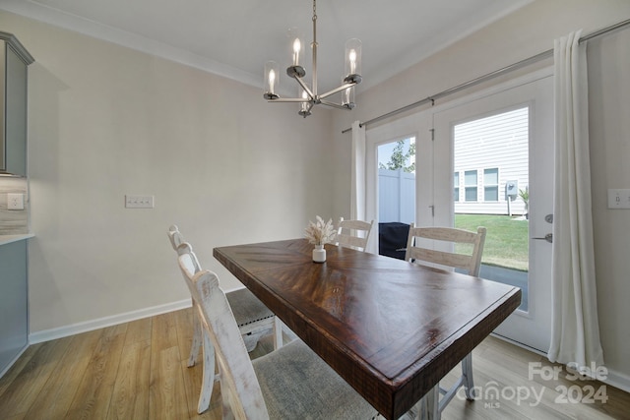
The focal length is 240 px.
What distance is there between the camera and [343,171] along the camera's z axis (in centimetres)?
338

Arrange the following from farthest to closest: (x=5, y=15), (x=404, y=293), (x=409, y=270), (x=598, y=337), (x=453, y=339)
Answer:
(x=5, y=15) > (x=598, y=337) > (x=409, y=270) > (x=404, y=293) > (x=453, y=339)

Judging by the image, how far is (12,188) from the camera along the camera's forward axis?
70.3 inches

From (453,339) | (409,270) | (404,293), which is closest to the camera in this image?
(453,339)

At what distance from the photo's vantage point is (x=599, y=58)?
4.69 ft

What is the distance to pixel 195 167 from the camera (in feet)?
8.25

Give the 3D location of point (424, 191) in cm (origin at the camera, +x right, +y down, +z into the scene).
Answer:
(108, -18, 234)

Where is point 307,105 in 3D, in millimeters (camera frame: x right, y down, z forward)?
(-53, -745, 1704)

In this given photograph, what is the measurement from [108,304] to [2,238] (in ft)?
2.86

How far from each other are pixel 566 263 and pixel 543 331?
1.86 ft

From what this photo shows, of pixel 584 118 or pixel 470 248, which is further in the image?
pixel 470 248

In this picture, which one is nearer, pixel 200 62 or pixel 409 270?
pixel 409 270

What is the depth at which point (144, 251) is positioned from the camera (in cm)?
227

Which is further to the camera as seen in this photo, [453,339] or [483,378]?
[483,378]

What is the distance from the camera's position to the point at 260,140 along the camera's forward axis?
114 inches

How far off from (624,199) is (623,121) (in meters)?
0.45

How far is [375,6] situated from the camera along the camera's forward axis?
1854 millimetres

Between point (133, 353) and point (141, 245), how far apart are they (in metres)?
0.94

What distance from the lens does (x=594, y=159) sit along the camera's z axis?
1462 millimetres

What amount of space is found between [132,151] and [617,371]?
3.84 metres

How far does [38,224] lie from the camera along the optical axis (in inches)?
74.1

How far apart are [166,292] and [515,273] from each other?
3076 millimetres

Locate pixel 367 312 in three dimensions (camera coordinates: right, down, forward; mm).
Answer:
(168, 327, 762)
